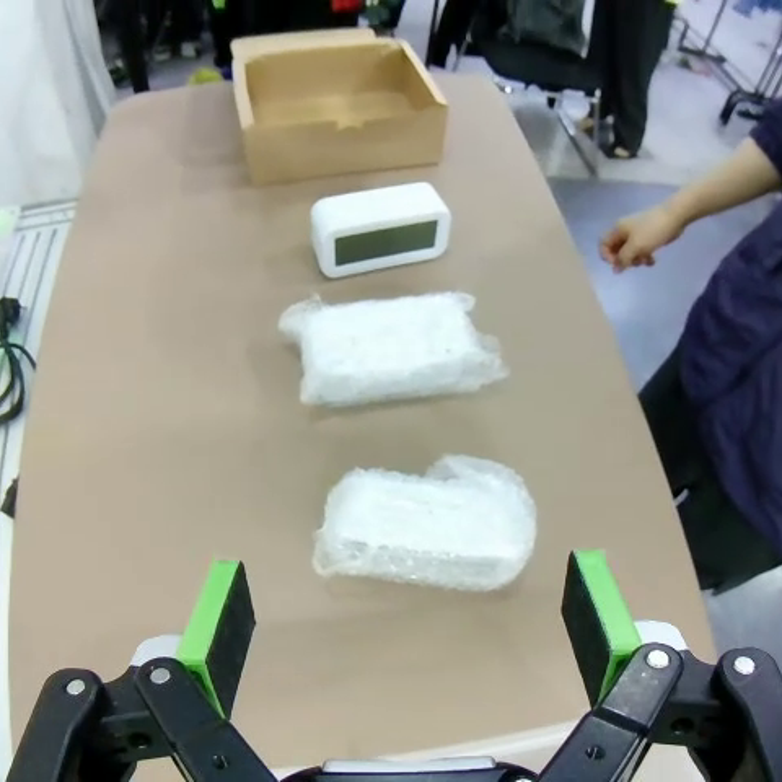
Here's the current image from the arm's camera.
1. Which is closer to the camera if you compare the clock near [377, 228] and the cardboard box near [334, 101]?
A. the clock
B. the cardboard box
A
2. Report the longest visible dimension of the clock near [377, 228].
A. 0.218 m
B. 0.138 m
B
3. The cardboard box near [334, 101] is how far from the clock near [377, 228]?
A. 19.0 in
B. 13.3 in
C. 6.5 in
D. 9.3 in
B
